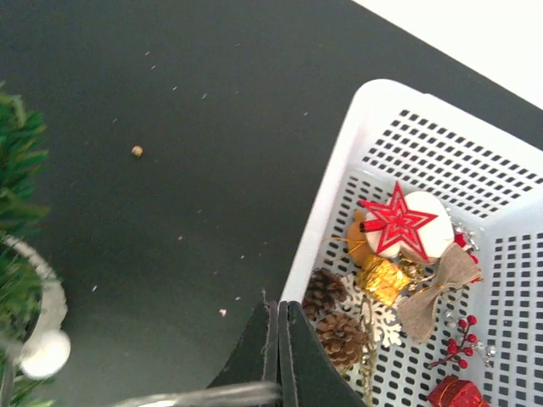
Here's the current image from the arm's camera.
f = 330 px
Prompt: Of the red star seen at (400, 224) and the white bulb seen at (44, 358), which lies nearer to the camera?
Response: Looks like the white bulb.

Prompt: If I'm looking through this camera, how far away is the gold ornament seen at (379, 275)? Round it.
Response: Looks like 12 inches.

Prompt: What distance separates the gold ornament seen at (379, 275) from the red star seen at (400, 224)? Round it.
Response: I get 3 inches.

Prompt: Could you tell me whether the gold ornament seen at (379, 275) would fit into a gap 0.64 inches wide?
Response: no

